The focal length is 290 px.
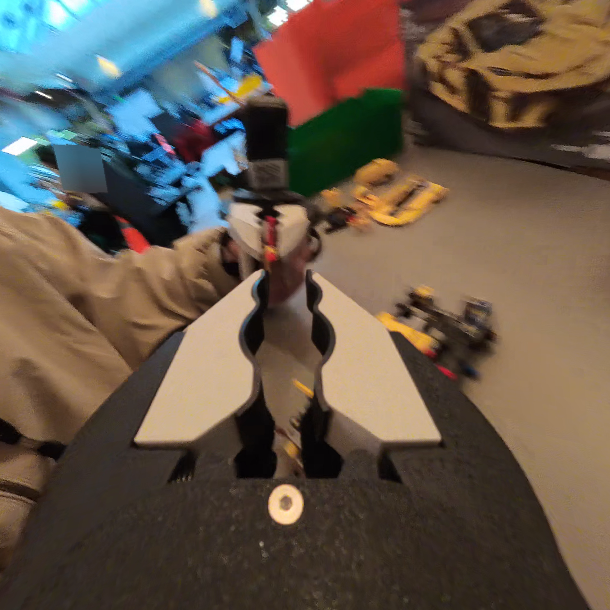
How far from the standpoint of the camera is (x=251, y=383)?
7.6 centimetres

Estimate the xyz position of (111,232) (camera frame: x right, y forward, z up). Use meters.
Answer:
(-2.043, 2.952, 0.764)

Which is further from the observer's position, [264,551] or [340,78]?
[340,78]

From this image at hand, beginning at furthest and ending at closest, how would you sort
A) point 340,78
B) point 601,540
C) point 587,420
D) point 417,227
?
1. point 340,78
2. point 417,227
3. point 587,420
4. point 601,540

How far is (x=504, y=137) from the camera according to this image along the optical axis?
42.3 cm

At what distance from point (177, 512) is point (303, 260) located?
254 mm

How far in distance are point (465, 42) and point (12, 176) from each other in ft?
21.96

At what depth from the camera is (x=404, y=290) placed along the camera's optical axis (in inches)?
13.12

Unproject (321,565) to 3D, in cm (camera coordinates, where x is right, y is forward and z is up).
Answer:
(0.2, 4.3, -3.8)

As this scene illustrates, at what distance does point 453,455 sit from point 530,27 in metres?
0.49

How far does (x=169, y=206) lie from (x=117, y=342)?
0.89 metres

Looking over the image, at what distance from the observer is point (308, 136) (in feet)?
2.35

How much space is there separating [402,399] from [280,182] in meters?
0.29

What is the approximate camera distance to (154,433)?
0.06 meters

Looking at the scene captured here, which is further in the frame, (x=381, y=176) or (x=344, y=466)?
(x=381, y=176)

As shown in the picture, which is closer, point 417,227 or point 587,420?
point 587,420

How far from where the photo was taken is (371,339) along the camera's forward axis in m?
0.09

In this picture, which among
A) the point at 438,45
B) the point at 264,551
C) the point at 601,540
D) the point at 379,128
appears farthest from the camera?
the point at 379,128

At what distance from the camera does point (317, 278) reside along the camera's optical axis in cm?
12.6

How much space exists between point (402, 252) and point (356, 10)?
60.8 centimetres

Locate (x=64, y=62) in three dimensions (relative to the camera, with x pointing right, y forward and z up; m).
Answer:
(-3.851, 4.440, 3.895)

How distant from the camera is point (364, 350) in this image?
0.09m

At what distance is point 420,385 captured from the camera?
0.255 feet
